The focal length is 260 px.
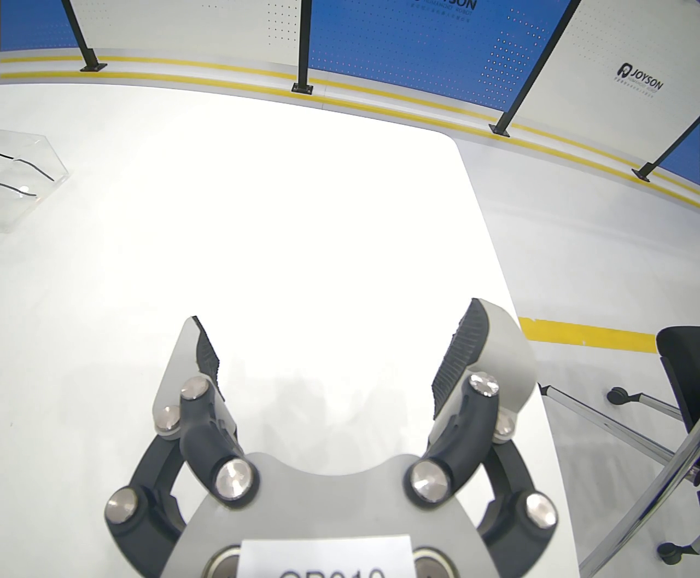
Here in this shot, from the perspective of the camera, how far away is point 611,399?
105.8cm

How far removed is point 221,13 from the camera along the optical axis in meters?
1.299

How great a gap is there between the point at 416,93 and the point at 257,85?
106.5 centimetres

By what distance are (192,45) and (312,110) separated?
176.7cm

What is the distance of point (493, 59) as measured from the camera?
1474 mm

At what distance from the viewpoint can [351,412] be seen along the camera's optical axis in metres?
0.178

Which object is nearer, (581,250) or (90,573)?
(90,573)

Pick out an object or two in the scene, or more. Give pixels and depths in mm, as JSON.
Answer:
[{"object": "tray", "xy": [52, 158], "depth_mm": 271}]

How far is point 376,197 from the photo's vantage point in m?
0.303

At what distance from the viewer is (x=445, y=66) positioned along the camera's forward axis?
1.523 metres

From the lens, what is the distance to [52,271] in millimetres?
206

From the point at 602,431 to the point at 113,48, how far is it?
10.555 feet

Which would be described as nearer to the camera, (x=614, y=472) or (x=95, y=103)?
(x=95, y=103)

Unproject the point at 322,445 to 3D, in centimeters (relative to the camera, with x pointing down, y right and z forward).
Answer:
(9.5, -1.1, 16.6)

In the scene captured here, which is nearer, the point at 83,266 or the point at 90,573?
the point at 90,573

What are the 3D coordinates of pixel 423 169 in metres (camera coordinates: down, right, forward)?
(-0.165, 0.111, 0.348)

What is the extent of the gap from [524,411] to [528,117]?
8.007ft

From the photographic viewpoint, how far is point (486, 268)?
0.265 m
